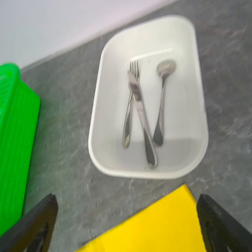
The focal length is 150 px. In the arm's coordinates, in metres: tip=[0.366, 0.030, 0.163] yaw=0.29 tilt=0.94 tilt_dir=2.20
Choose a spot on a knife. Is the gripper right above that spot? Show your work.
Knife: at (142, 119)
Where the gripper would land: (170, 193)
Gap right in the picture ≈ -0.035 m
Gap up in the picture ≈ 0.113 m
Picture right, in the arm's axes = (cos(yaw), sin(yaw)) = (cos(0.29), sin(0.29)) = (0.958, 0.286)
Picture up, in the arm's axes = (-sin(yaw), cos(yaw)) = (-0.286, 0.958)
Move = gap right × picture right + gap up × picture up = -0.035 × (0.958, 0.286) + 0.113 × (-0.286, 0.958) = (-0.066, 0.098) m
Goal = tip + move = (0.366, 0.030) + (-0.066, 0.098) = (0.300, 0.128) m
Length of the move = √((-0.066)² + 0.098²) = 0.118 m
Lined up (within 0.02 m)? 0.118 ≥ 0.02, so no
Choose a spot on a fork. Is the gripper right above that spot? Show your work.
Fork: at (127, 132)
Where the gripper would land: (170, 193)
Gap right in the picture ≈ -0.066 m
Gap up in the picture ≈ 0.094 m
Picture right, in the arm's axes = (cos(yaw), sin(yaw)) = (cos(0.29), sin(0.29)) = (0.958, 0.286)
Picture up, in the arm's axes = (-sin(yaw), cos(yaw)) = (-0.286, 0.958)
Move = gap right × picture right + gap up × picture up = -0.066 × (0.958, 0.286) + 0.094 × (-0.286, 0.958) = (-0.090, 0.071) m
Goal = tip + move = (0.366, 0.030) + (-0.090, 0.071) = (0.276, 0.101) m
Length of the move = √((-0.090)² + 0.071²) = 0.115 m
Lined up (within 0.02 m)? 0.115 ≥ 0.02, so no
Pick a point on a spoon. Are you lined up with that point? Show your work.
Spoon: at (162, 95)
Where the gripper would land: (170, 193)
Gap right in the picture ≈ 0.004 m
Gap up in the picture ≈ 0.152 m
Picture right, in the arm's axes = (cos(yaw), sin(yaw)) = (cos(0.29), sin(0.29)) = (0.958, 0.286)
Picture up, in the arm's axes = (-sin(yaw), cos(yaw)) = (-0.286, 0.958)
Move = gap right × picture right + gap up × picture up = 0.004 × (0.958, 0.286) + 0.152 × (-0.286, 0.958) = (-0.040, 0.147) m
Goal = tip + move = (0.366, 0.030) + (-0.040, 0.147) = (0.326, 0.177) m
Length of the move = √((-0.040)² + 0.147²) = 0.152 m
Lined up (within 0.02 m)? 0.152 ≥ 0.02, so no
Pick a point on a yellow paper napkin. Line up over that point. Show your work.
Yellow paper napkin: at (154, 228)
Where the gripper would land: (170, 193)
Gap right in the picture ≈ -0.027 m
Gap up in the picture ≈ -0.043 m
Picture right, in the arm's axes = (cos(yaw), sin(yaw)) = (cos(0.29), sin(0.29)) = (0.958, 0.286)
Picture up, in the arm's axes = (-sin(yaw), cos(yaw)) = (-0.286, 0.958)
Move = gap right × picture right + gap up × picture up = -0.027 × (0.958, 0.286) + (-0.043) × (-0.286, 0.958) = (-0.014, -0.049) m
Goal = tip + move = (0.366, 0.030) + (-0.014, -0.049) = (0.352, -0.019) m
Length of the move = √((-0.014)² + (-0.049)²) = 0.051 m
Already lined up (within 0.02 m)? 0.051 ≥ 0.02, so no
